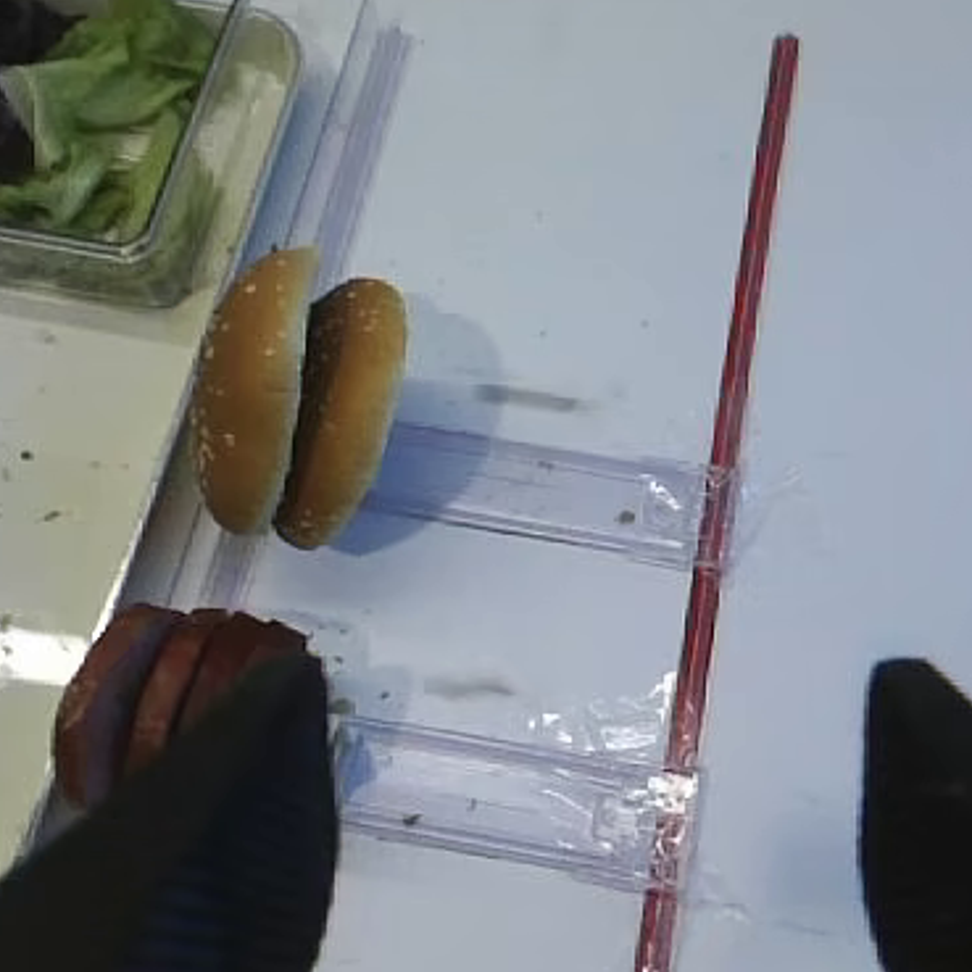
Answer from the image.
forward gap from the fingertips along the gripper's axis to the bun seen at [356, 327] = 29 centimetres
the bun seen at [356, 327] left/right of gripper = left
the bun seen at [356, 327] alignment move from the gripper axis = left: 7 centimetres; down: 5 centimetres
